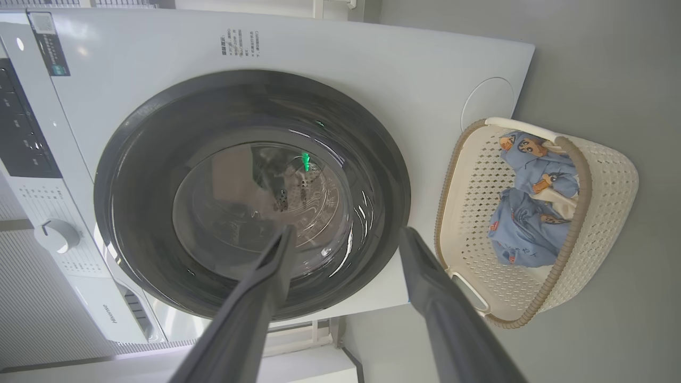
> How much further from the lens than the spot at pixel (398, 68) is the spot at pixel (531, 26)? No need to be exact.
about 58 mm
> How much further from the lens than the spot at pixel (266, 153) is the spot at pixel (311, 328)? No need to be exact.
about 1636 mm
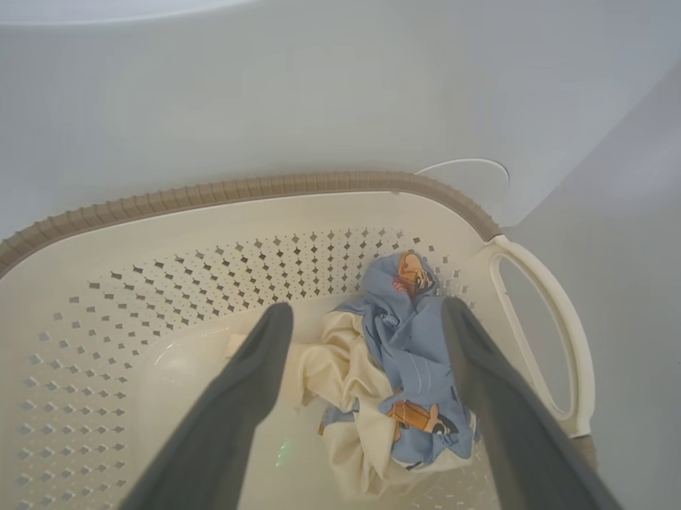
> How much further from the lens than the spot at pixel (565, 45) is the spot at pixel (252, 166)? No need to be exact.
about 51 mm
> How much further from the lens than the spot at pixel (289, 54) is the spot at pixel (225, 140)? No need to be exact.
about 38 mm
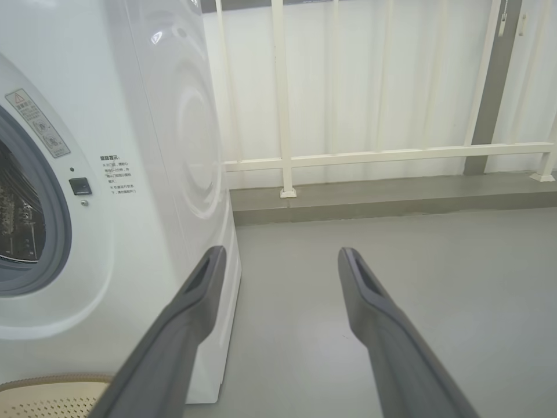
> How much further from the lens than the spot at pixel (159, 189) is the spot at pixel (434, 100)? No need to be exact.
about 786 mm
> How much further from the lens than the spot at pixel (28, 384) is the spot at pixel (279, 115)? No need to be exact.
about 712 mm
